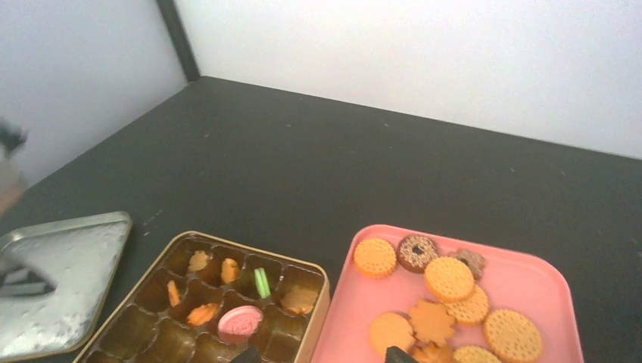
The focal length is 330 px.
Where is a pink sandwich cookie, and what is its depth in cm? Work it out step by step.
Location: (239, 321)
Edge pixels: (223, 339), (255, 307)
Size in the image = sqrt((255 - 223)**2 + (339 - 307)**2) = 45 px
Physical size ~ 3.9 cm
Distance = focal length * physical size / size in the image = 330 * 3.9 / 45 = 28.6 cm
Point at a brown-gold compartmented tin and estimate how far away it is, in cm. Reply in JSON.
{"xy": [159, 343], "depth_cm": 29.4}
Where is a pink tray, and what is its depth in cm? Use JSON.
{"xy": [525, 285], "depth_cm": 33.3}
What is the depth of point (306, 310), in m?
0.311
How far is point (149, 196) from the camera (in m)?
0.499
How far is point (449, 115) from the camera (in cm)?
57.0
